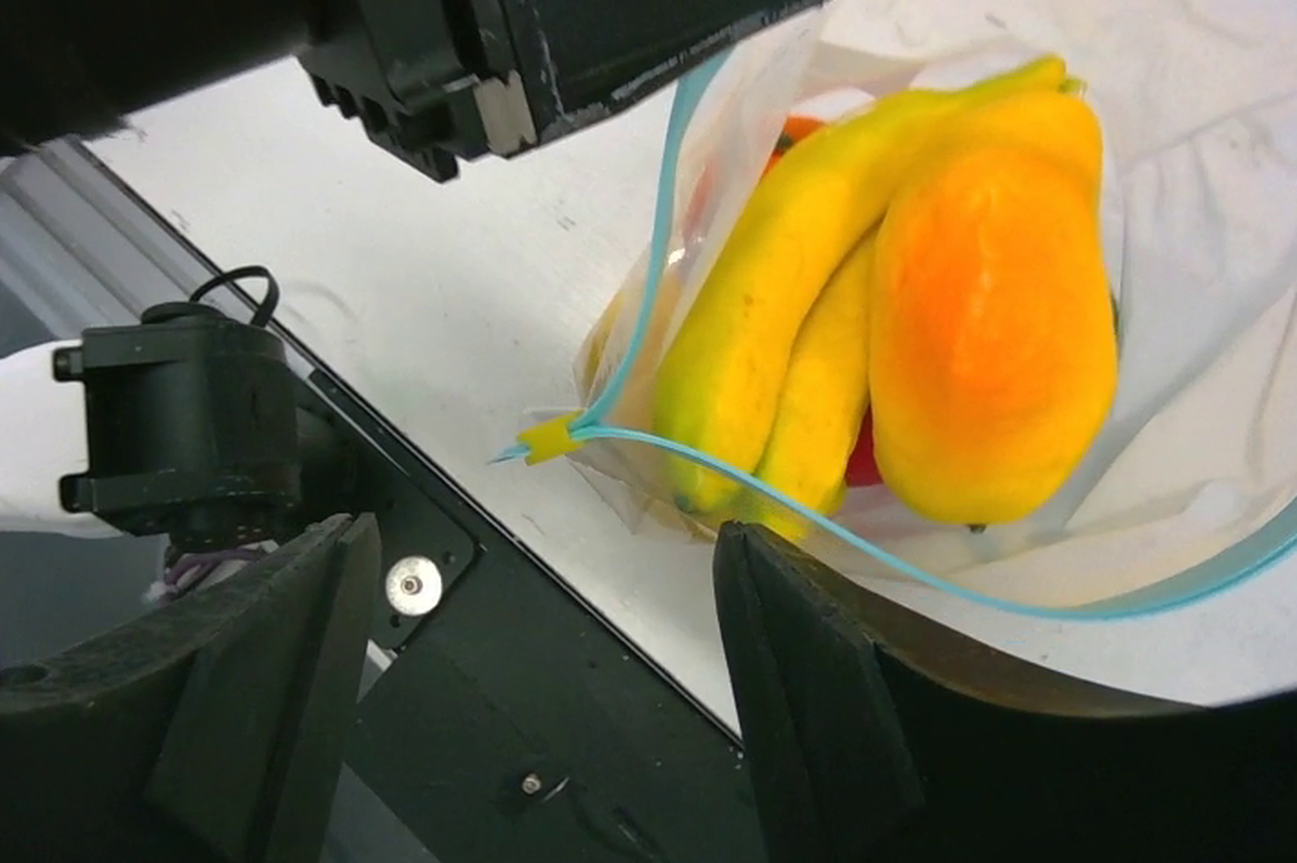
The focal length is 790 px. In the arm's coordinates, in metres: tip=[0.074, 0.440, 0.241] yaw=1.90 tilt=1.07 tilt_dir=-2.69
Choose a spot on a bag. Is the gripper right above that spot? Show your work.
Bag: pixel (1199, 490)
Spot straight below the gripper: (658, 562)
Gap right in the picture ≈ 0.231 m
Gap up in the picture ≈ 0.029 m
Picture right, in the arm's axes = (cos(yaw), sin(yaw)) = (cos(1.90), sin(1.90)) = (-0.323, 0.946)
Picture up, in the arm's axes = (-sin(yaw), cos(yaw)) = (-0.946, -0.323)
Move = gap right · picture right + gap up · picture up = 0.231 · (-0.323, 0.946) + 0.029 · (-0.946, -0.323) = (-0.102, 0.209) m
Target = tip + move = (0.074, 0.440) + (-0.102, 0.209) = (-0.028, 0.649) m
Distance to move = √((-0.102)² + 0.209²) = 0.233 m
Lined up (within 0.02 m)? 0.233 ≥ 0.02, so no
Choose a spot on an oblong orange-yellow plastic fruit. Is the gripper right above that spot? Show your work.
Oblong orange-yellow plastic fruit: pixel (991, 301)
Spot straight below the gripper: (658, 562)
Gap right in the picture ≈ 0.099 m
Gap up in the picture ≈ 0.058 m
Picture right, in the arm's axes = (cos(yaw), sin(yaw)) = (cos(1.90), sin(1.90)) = (-0.323, 0.946)
Picture up, in the arm's axes = (-sin(yaw), cos(yaw)) = (-0.946, -0.323)
Move = gap right · picture right + gap up · picture up = 0.099 · (-0.323, 0.946) + 0.058 · (-0.946, -0.323) = (-0.087, 0.075) m
Target = tip + move = (0.074, 0.440) + (-0.087, 0.075) = (-0.013, 0.515) m
Distance to move = √((-0.087)² + 0.075²) = 0.115 m
Lined up (within 0.02 m)? 0.115 ≥ 0.02, so no
